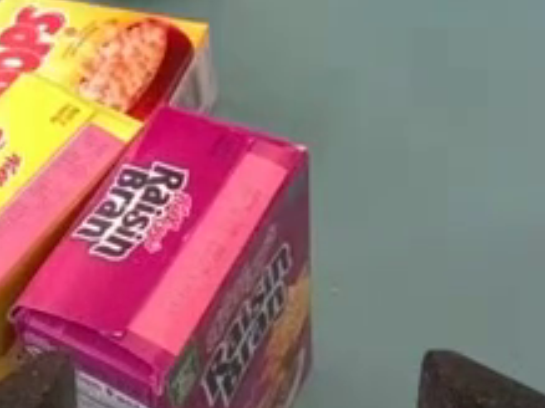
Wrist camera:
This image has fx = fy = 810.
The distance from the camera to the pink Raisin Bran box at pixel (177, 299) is 17.4 centimeters.
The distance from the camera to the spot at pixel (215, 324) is 18.3 centimeters.
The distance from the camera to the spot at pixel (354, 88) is 37.7 centimeters.
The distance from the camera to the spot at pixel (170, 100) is 32.4 centimeters.
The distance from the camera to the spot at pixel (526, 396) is 9.3 centimeters.
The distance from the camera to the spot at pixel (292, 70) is 38.6 centimeters.
